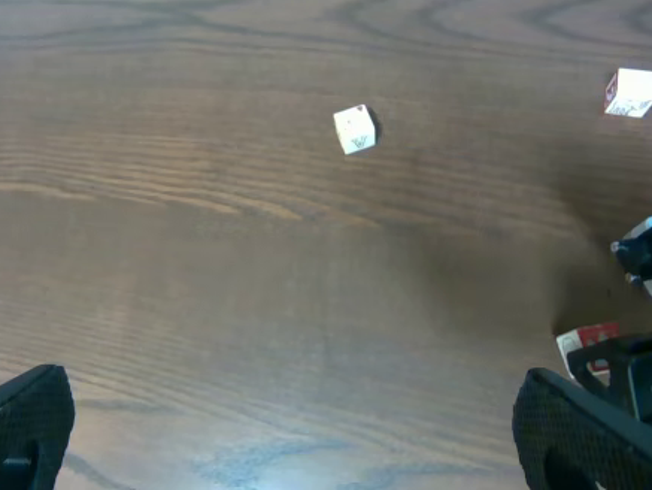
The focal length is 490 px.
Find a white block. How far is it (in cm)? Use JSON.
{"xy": [631, 88], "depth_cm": 41.4}
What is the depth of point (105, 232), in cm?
48.1
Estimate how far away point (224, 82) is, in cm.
53.0
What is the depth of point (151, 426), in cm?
40.0
